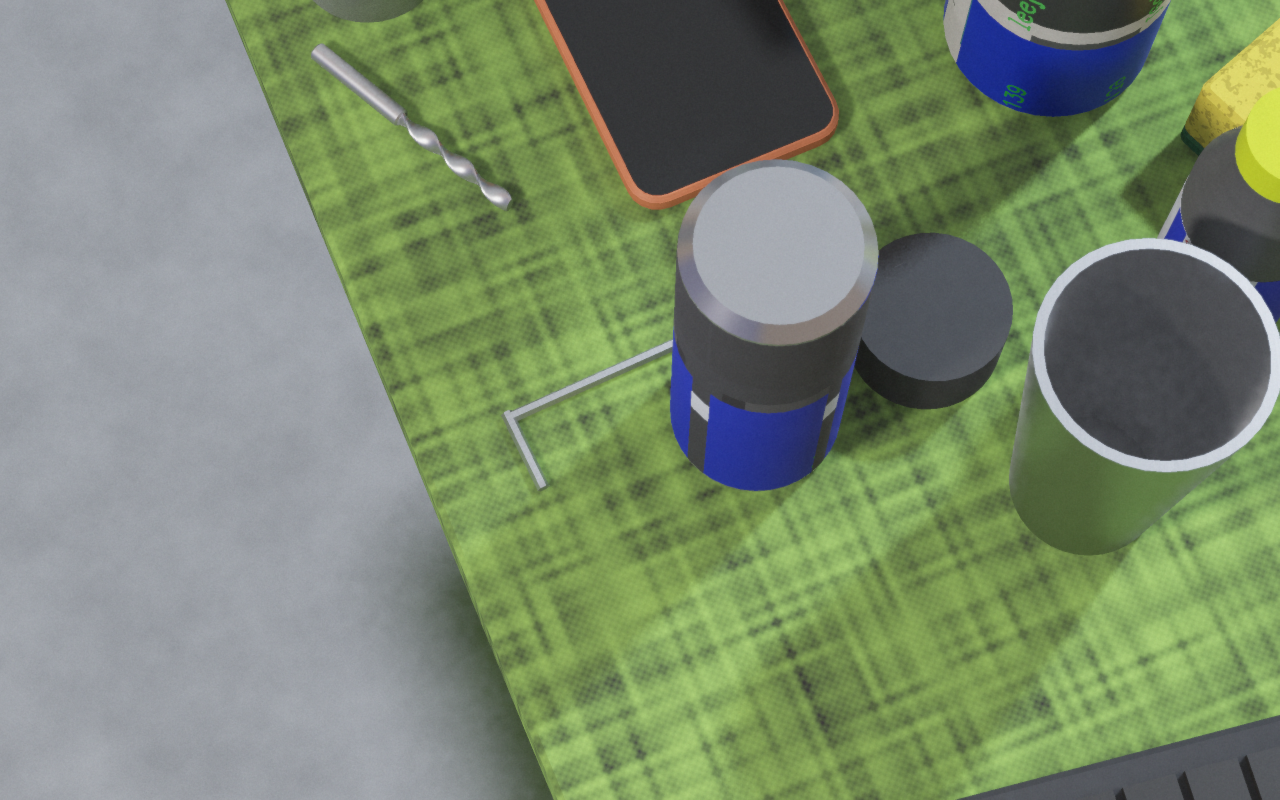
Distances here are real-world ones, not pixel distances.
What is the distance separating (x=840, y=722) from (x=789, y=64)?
216mm

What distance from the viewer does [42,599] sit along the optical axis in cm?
142.6

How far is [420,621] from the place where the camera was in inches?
55.98

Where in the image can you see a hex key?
(565, 394)

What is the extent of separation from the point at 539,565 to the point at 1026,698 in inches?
6.01

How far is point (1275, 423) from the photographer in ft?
2.531

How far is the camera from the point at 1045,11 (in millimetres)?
739

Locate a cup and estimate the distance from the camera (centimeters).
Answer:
(1138,389), 74.1 centimeters

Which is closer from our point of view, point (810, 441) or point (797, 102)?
point (810, 441)

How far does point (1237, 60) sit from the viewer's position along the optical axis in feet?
2.540

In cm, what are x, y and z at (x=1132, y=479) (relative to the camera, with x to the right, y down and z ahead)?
(13.1, 2.1, 65.8)

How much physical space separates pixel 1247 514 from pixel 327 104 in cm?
32.2

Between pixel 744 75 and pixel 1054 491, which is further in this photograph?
pixel 744 75

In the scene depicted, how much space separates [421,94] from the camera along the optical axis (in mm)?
809

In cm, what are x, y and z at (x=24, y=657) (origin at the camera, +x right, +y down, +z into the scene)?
(-35.3, 14.8, 141.4)

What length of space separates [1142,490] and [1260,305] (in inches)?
2.31

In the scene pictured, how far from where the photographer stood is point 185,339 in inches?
58.27

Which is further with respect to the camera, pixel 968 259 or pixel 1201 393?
pixel 968 259

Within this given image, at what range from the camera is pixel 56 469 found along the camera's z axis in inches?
57.17
